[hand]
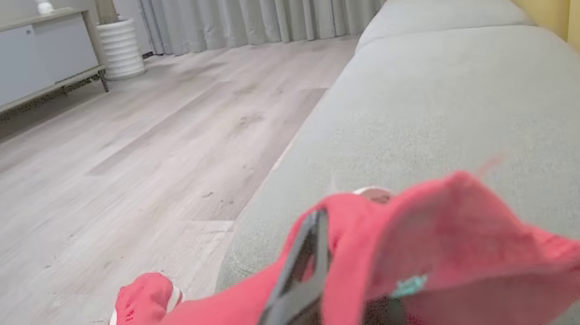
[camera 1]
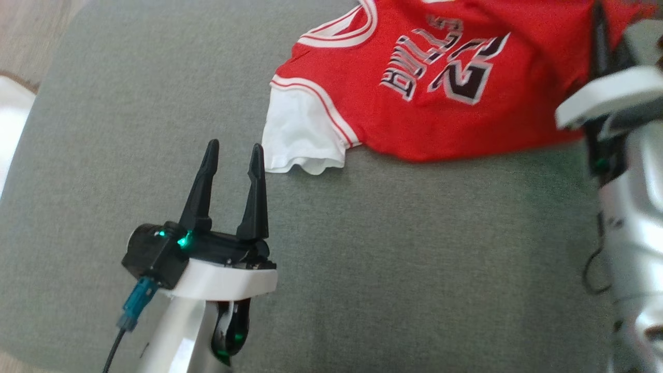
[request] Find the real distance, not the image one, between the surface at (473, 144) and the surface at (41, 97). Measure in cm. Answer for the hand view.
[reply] 308cm
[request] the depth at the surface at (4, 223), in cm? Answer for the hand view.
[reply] 147cm
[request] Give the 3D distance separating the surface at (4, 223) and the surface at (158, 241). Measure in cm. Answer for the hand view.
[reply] 60cm
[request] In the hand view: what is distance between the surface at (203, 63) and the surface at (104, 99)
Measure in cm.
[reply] 80cm
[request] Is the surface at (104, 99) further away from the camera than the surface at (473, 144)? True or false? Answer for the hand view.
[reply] True
